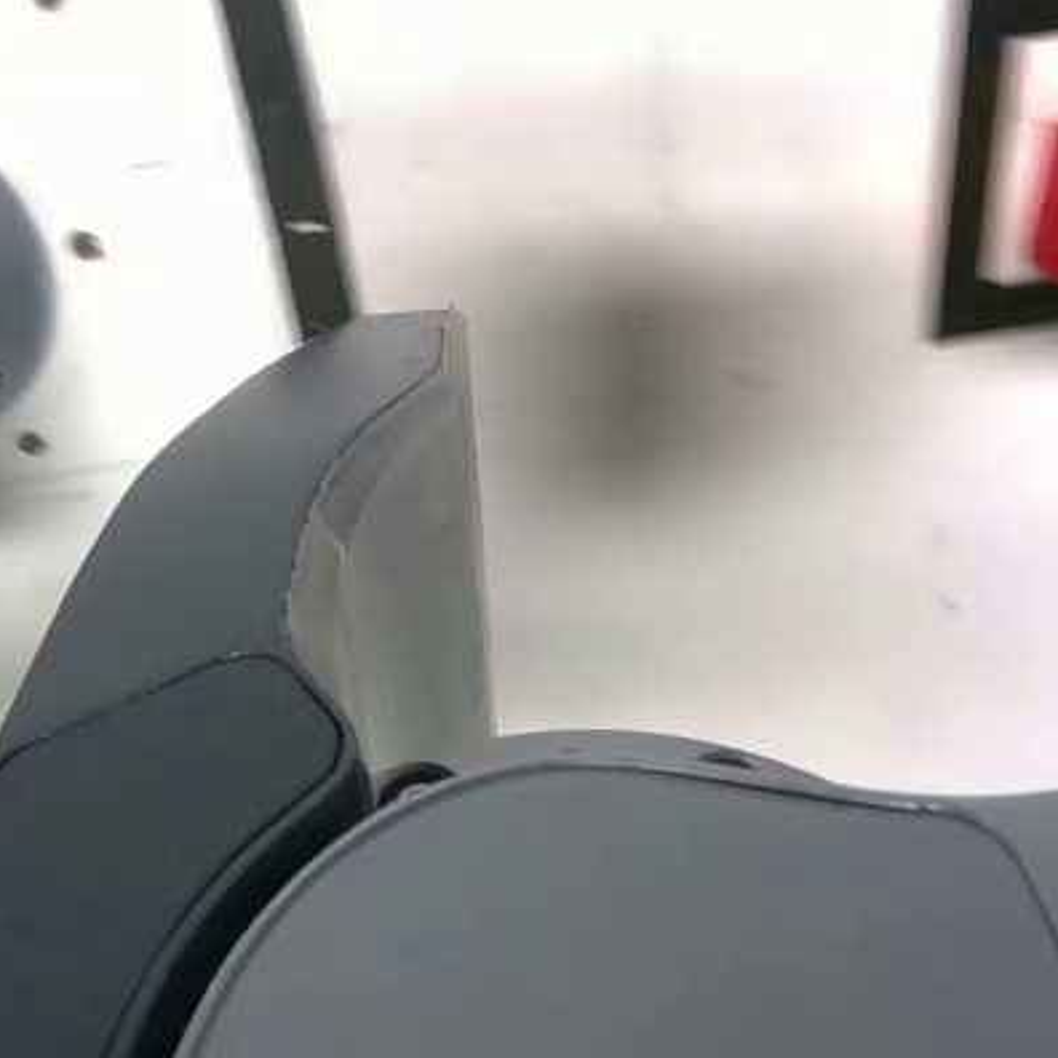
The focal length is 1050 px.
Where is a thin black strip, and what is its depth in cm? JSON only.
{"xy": [268, 62], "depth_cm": 27.0}
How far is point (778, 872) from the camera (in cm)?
5.5
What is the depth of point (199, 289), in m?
0.30
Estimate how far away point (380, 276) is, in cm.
30.0
